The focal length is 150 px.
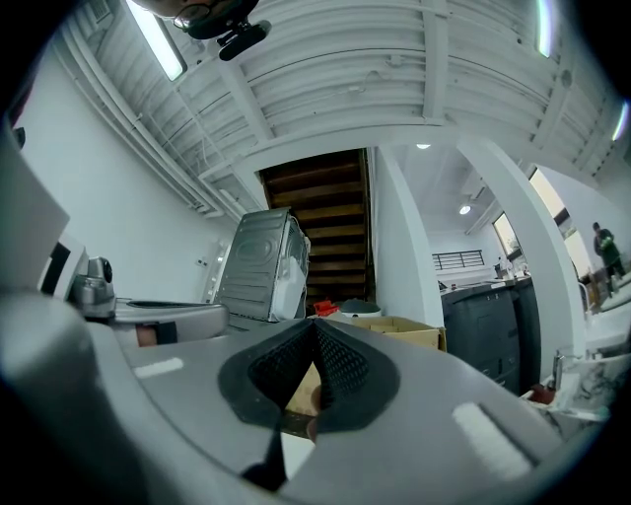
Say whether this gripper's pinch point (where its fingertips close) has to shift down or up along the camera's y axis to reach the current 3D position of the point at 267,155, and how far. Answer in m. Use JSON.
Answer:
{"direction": "up", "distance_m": 1.014}

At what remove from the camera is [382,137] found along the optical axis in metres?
1.138

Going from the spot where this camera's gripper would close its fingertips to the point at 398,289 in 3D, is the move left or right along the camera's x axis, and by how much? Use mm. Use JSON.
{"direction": "right", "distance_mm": 615}

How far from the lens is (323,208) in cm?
190.0

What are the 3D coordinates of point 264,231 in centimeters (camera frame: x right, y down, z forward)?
(-39.6, -11.9, 110.2)

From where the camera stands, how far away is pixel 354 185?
165.7 cm

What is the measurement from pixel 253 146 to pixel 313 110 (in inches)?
27.23

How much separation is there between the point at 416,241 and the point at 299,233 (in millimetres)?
910

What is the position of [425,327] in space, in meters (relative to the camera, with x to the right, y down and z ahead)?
(0.420, 0.314, 0.463)

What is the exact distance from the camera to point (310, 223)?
2011 millimetres

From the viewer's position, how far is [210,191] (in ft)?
6.201

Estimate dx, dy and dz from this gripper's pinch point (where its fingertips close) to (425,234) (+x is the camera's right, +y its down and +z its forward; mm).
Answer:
(619, -124, 628)

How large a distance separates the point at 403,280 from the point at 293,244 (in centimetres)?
84.1

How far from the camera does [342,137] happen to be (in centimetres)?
119.3

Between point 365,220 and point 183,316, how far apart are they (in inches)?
74.81

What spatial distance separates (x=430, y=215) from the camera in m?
5.169

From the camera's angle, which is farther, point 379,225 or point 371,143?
point 379,225

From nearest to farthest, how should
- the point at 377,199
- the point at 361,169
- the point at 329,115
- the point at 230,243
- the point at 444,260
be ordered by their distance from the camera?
the point at 329,115
the point at 361,169
the point at 377,199
the point at 230,243
the point at 444,260

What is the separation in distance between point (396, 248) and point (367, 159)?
3.786 feet

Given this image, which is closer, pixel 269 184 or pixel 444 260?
pixel 269 184

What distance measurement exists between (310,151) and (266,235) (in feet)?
3.130

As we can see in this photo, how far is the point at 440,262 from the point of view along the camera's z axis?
18.592ft

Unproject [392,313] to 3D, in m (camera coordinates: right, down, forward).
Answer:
(0.655, 0.571, 1.145)

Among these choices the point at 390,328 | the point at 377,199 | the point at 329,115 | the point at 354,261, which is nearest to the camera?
the point at 390,328

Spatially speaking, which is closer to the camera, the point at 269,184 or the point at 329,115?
the point at 329,115

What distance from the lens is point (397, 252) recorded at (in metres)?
1.014

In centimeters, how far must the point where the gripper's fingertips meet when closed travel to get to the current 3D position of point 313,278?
242.3
